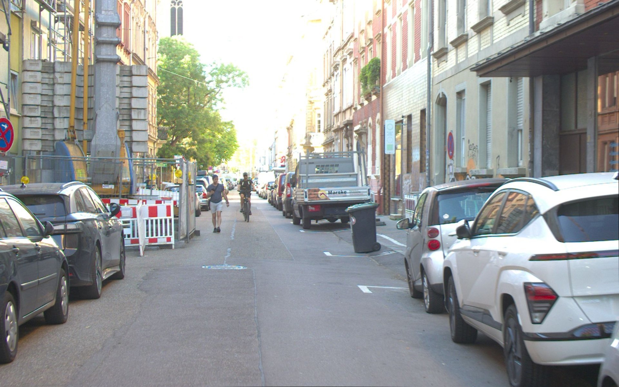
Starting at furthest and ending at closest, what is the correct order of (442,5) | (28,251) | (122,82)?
(442,5)
(122,82)
(28,251)

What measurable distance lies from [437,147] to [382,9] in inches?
732

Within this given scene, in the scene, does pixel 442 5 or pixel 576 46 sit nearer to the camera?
pixel 576 46

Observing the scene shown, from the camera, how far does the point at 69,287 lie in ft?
38.2

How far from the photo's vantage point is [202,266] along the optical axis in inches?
738

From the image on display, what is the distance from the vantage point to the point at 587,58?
17968 mm

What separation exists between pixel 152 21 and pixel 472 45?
41.0 meters

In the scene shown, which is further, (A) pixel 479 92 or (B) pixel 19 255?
(A) pixel 479 92

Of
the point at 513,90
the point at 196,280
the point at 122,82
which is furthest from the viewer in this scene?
the point at 122,82

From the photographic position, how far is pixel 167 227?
81.3 ft

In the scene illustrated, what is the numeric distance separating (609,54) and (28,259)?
35.9ft

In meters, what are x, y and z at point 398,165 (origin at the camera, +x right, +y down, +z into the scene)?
(3.74, -0.96, 45.12)

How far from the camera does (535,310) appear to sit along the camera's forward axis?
761 centimetres

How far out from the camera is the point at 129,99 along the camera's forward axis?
28.7 meters

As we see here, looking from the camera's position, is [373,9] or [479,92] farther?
[373,9]

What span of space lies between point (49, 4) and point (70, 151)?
7903 mm

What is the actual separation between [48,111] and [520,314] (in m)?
21.7

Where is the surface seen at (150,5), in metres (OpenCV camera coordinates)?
(-9.18, -10.65, 64.55)

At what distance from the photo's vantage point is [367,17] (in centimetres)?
5707

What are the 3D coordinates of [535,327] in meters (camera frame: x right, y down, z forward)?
(1.58, 0.95, 7.65)

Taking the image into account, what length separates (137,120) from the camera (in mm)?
28917

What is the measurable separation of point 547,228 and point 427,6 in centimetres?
3001

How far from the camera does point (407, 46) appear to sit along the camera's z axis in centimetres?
4184
